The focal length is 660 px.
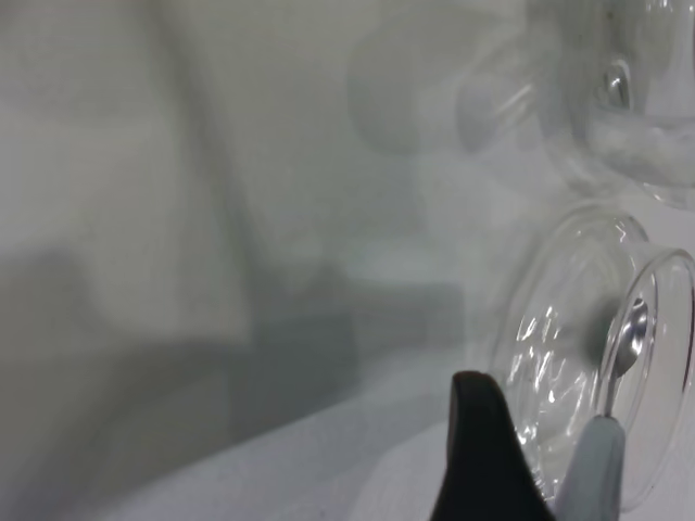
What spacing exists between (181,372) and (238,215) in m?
0.026

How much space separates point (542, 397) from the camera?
7.61 inches

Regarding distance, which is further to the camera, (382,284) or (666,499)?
(666,499)

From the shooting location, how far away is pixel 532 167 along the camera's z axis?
0.556 ft

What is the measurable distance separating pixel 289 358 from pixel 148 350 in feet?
0.093

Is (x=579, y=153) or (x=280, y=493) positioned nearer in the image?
(x=280, y=493)

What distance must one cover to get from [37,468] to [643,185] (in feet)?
0.658

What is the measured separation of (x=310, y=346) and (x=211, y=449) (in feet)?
0.082

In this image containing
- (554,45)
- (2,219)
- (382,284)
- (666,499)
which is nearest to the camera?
(2,219)

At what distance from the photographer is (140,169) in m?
0.091

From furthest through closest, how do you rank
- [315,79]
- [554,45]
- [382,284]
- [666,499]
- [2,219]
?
[666,499], [554,45], [382,284], [315,79], [2,219]

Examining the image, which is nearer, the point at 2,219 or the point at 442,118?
the point at 2,219

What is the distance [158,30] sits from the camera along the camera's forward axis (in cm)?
9.0

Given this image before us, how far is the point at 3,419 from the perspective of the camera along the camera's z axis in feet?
0.275

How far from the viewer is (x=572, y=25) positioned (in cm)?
17.0

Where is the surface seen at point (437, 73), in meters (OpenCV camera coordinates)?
(0.017, -0.040, 0.135)

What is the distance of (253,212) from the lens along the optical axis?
10.7 cm

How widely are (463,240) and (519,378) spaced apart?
5.2cm

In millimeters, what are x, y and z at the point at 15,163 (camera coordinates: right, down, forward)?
(-40, -12, 80)

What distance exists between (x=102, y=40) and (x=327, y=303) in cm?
5.9

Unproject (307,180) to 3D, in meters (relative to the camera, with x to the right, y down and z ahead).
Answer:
(-0.008, -0.015, 0.114)

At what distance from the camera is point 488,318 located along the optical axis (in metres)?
0.167

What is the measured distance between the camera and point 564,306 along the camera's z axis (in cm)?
19.5
